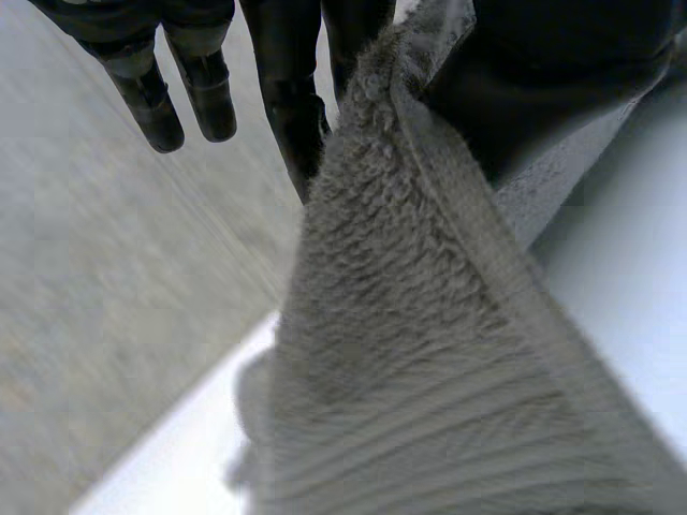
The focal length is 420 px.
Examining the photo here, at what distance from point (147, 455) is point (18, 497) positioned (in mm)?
140

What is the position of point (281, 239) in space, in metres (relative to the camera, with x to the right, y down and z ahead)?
(-0.098, -0.033, 0.660)

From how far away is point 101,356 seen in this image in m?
0.516

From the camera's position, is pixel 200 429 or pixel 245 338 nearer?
pixel 200 429

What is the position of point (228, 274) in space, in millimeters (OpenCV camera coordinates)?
(-168, 19, 610)

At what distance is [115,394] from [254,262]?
250mm

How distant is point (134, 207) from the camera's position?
1.813 ft

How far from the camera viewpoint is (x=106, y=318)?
523mm

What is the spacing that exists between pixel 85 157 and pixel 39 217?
0.093 meters

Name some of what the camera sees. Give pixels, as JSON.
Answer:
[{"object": "towel", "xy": [429, 366]}]

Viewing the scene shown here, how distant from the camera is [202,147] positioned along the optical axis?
0.609m

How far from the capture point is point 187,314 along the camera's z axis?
22.60 inches

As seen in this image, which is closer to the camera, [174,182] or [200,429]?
[200,429]

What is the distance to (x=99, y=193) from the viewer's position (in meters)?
0.532

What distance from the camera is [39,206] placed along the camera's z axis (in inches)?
19.59

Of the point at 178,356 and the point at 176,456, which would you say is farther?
the point at 178,356

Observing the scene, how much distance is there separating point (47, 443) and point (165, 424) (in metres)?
0.125

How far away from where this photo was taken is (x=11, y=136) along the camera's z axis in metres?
0.490
